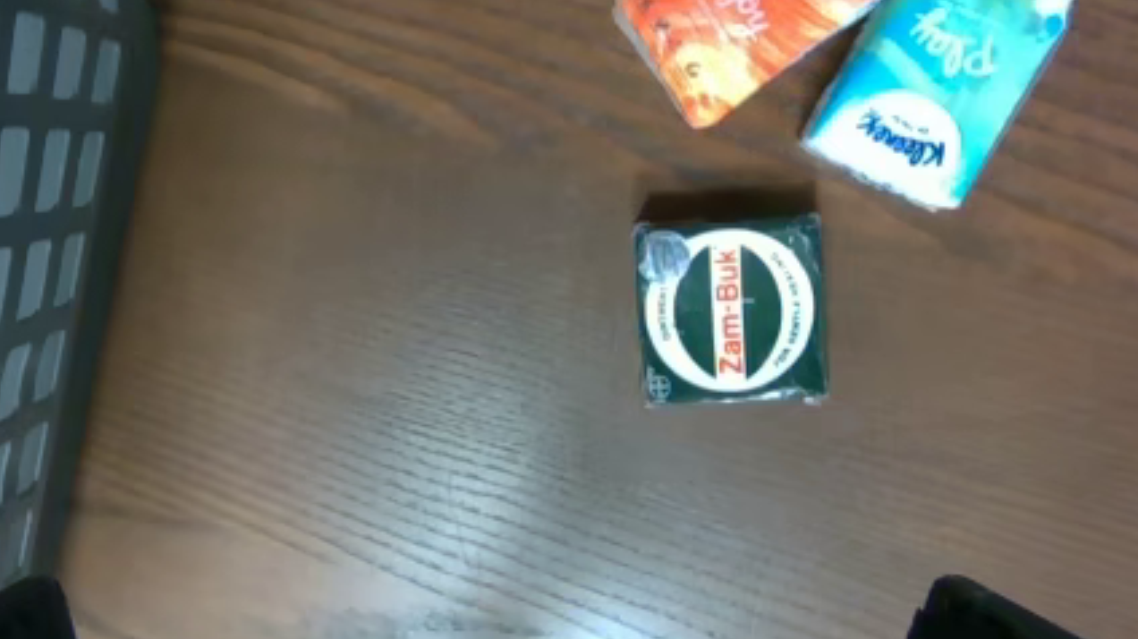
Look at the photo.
- For a 0.03 m opening, is the small green Zam-Buk box at pixel (x=731, y=277) narrow enough? Reply YES or NO.
- NO
- Find the distance between the packet at pixel (x=935, y=81) and the camera.
- 0.267 m
- The small green Zam-Buk box at pixel (x=731, y=277) — depth?
- 0.292 m
